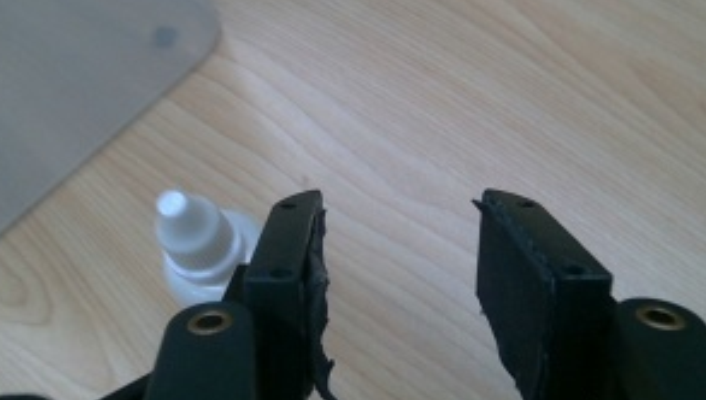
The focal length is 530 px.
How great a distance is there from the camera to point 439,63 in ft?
0.774

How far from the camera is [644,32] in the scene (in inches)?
9.37

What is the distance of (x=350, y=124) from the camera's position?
0.736 ft

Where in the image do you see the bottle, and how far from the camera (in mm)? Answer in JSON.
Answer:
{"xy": [191, 237], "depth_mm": 123}

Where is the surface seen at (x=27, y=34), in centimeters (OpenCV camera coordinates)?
(-10.6, -5.4, 17.1)

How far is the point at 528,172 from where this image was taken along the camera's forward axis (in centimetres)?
21.0

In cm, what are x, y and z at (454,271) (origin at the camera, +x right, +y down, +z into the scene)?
(3.8, 2.6, 19.4)

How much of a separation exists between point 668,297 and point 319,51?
0.175 meters

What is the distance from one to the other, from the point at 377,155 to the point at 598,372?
152 millimetres

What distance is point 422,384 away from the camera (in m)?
0.177

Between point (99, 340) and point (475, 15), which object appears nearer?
point (99, 340)

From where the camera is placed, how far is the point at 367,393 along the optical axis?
177 millimetres

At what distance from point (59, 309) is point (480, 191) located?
0.166 metres

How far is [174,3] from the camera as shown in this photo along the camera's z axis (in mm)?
212

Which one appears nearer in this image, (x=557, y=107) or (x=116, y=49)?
(x=116, y=49)

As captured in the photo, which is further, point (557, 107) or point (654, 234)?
point (557, 107)

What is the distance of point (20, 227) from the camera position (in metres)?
0.210
